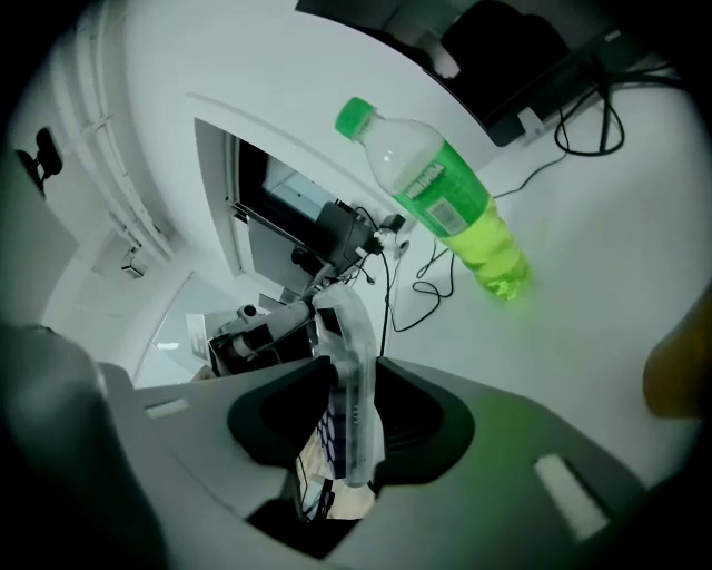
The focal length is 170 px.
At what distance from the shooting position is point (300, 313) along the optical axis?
0.159 m

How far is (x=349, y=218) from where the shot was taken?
559mm

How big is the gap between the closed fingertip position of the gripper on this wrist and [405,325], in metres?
0.211

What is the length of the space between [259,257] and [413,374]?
0.890 m

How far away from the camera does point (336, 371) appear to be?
99 millimetres

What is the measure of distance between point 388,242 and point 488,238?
38.2 centimetres

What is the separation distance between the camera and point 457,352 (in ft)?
0.596

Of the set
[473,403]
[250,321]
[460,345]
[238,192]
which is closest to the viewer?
[473,403]

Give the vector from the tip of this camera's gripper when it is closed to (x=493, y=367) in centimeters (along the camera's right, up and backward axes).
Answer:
(15.1, -3.9, -2.9)

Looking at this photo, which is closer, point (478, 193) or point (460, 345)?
point (478, 193)

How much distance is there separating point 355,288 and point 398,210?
321mm

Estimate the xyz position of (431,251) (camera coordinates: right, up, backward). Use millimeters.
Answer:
(160, 61, -337)

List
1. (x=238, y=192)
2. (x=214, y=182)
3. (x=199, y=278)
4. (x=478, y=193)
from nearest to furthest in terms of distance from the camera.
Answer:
(x=478, y=193) → (x=214, y=182) → (x=238, y=192) → (x=199, y=278)

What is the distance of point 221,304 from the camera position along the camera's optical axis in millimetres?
2029

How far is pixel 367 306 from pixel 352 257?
31.7 centimetres

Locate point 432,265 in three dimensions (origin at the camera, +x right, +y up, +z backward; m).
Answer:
(0.149, 0.028, -0.312)

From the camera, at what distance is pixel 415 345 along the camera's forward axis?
0.812 ft

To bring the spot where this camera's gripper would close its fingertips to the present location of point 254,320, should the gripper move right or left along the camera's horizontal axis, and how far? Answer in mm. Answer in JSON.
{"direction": "left", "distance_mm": 135}

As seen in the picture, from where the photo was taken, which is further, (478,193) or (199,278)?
(199,278)

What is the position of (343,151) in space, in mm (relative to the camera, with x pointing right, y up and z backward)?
(-39, 401, -453)

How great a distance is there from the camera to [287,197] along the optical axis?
1021 millimetres

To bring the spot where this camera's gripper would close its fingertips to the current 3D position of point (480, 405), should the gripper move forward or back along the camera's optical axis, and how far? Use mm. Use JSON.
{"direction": "back", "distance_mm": 62}

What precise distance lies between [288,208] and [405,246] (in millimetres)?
981

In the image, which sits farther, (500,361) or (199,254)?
(199,254)

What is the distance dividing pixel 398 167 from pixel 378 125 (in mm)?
34

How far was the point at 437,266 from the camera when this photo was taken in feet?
0.969

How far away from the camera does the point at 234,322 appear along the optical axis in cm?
18.9
